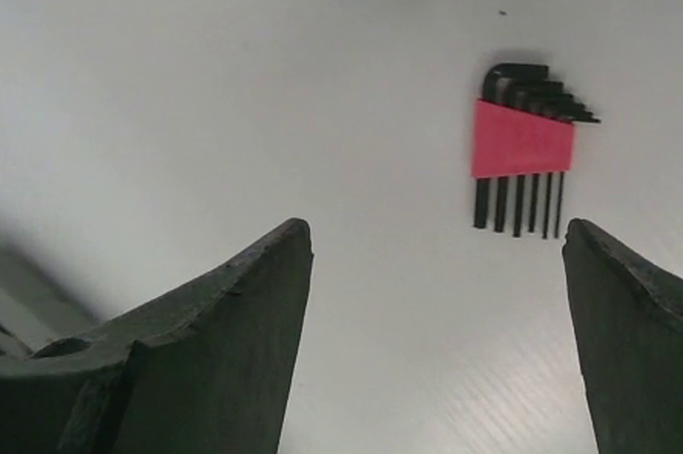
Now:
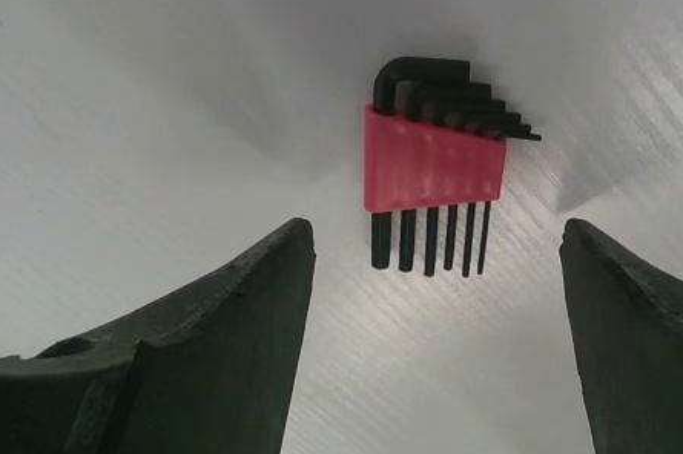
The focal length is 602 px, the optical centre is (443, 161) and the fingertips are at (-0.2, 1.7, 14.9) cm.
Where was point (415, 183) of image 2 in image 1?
[508, 155]
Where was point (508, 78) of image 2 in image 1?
[575, 79]
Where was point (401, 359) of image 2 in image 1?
[494, 311]
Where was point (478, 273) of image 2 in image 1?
[554, 236]
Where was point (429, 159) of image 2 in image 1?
[518, 137]
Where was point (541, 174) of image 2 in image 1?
[603, 150]
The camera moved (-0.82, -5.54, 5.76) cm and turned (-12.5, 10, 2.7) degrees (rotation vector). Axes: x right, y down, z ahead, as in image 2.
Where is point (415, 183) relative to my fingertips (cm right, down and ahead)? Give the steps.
Same point in image 1: (508, 155)
Lens distortion: small
Corrected for the turn = (508, 155) rotated by (12.5, -10, -2.7) degrees = (399, 21)
Shift in y = 21 - 183 = -162 px
Pixels from centre = 21 - 161 = -140 px
Depth = (focal length × move down - pixels from centre × move ahead) / shift = (602 × (-5.54) - (-140) × 5.76) / (-162) = (-3335.08 - (-806.4)) / (-162) = -2528.68 / (-162) = 15.6 cm
Right of the camera = (x - centre x) × depth / focal length = (415 - 443) × 15.6 / 602 = -0.7 cm
Down from the camera = (y - centre y) × depth / focal length = (183 - 161) × 15.6 / 602 = 0.6 cm
From the fingertips = (right, down, depth) - fingertips = (-0.7, 0.6, 15.6) - (-0.2, 1.7, 14.9) = (-0.5, -1.1, 0.7) cm
Would the fingertips close on that exact spot? maybe
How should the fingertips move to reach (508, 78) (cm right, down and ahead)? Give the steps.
Same point in image 1: (575, 79)
Lens distortion: small
Corrected for the turn = (575, 79) rotated by (12.5, -10, -2.7) degrees = (465, -62)
Shift in y = -62 - 78 = -140 px
Pixels from centre = -62 - 161 = -223 px
Depth = (focal length × move down - pixels from centre × move ahead) / shift = (602 × (-5.54) - (-223) × 5.76) / (-140) = (-3335.08 - (-1284.48)) / (-140) = -2050.6 / (-140) = 14.6 cm
Right of the camera = (x - centre x) × depth / focal length = (508 - 443) × 14.6 / 602 = 1.6 cm
Down from the camera = (y - centre y) × depth / focal length = (78 - 161) × 14.6 / 602 = -2.0 cm
From the fingertips = (right, down, depth) - fingertips = (1.6, -2.0, 14.6) - (-0.2, 1.7, 14.9) = (1.8, -3.7, -0.3) cm
Would the fingertips close on that exact spot? no
